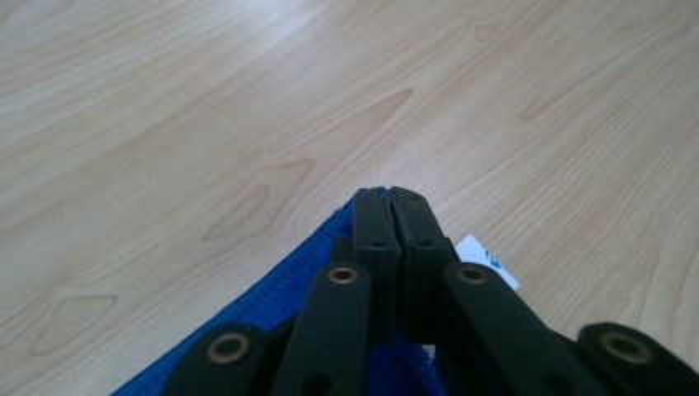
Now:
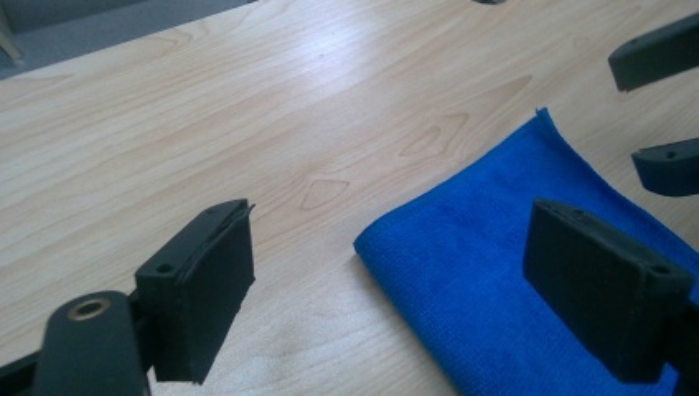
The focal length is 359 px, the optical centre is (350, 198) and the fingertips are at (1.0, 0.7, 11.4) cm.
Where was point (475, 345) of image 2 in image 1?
out of view
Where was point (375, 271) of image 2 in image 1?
out of view
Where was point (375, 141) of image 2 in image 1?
[168, 219]
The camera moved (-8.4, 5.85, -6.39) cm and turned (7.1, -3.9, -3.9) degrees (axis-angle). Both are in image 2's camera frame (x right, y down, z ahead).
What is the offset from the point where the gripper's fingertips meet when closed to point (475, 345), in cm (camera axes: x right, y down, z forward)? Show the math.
In image 1: out of view, so can't triangulate
Depth by eye ≈ 15.4 cm
Right of the camera = (x − centre x) × depth / focal length = (475 − 350) × 15.4 / 359 = 5.4 cm
Down from the camera = (y − centre y) × depth / focal length = (345 − 198) × 15.4 / 359 = 6.3 cm
From the fingertips = (right, down, depth) − fingertips = (5.4, 6.3, 15.4) − (1.0, 0.7, 11.4) = (4.4, 5.6, 4.0) cm
Is that point where the fingertips would close? no
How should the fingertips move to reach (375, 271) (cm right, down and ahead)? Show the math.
In image 1: out of view, so can't triangulate
Depth by eye ≈ 16.8 cm
Right of the camera = (x − centre x) × depth / focal length = (375 − 350) × 16.8 / 359 = 1.2 cm
Down from the camera = (y − centre y) × depth / focal length = (271 − 198) × 16.8 / 359 = 3.4 cm
From the fingertips = (right, down, depth) − fingertips = (1.2, 3.4, 16.8) − (1.0, 0.7, 11.4) = (0.2, 2.7, 5.4) cm
Is that point where the fingertips would close? no
